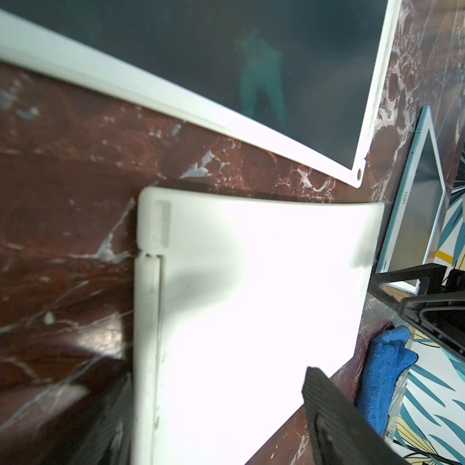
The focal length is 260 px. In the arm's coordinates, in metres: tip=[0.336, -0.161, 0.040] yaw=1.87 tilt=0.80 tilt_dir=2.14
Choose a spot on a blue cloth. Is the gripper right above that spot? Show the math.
Blue cloth: pixel (389, 357)
Where the gripper would land: (188, 352)
Error right in the picture ~ 0.311 m
Error up in the picture ~ -0.171 m
Picture right, in the arm's axes = (cos(yaw), sin(yaw)) = (cos(1.87), sin(1.87)) = (-0.295, 0.956)
Picture up, in the arm's axes = (-sin(yaw), cos(yaw)) = (-0.956, -0.295)
Move = error right * picture right + error up * picture up = 0.311 * (-0.295, 0.956) + (-0.171) * (-0.956, -0.295) = (0.072, 0.348) m
New position = tip + move = (0.336, -0.161) + (0.072, 0.348) = (0.408, 0.187) m
Distance to move = sqrt(0.072**2 + 0.348**2) = 0.355 m
Lined up (within 0.02 m)? 0.355 >= 0.02, so no
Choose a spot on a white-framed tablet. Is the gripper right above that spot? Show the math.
White-framed tablet: pixel (417, 205)
Where the gripper would land: (188, 352)
Error right in the picture ~ 0.373 m
Error up in the picture ~ 0.011 m
Picture right, in the arm's axes = (cos(yaw), sin(yaw)) = (cos(1.87), sin(1.87)) = (-0.295, 0.956)
Picture up, in the arm's axes = (-sin(yaw), cos(yaw)) = (-0.956, -0.295)
Move = error right * picture right + error up * picture up = 0.373 * (-0.295, 0.956) + 0.011 * (-0.956, -0.295) = (-0.121, 0.353) m
New position = tip + move = (0.336, -0.161) + (-0.121, 0.353) = (0.215, 0.192) m
Distance to move = sqrt((-0.121)**2 + 0.353**2) = 0.373 m
Lined up (within 0.02 m)? 0.373 >= 0.02, so no
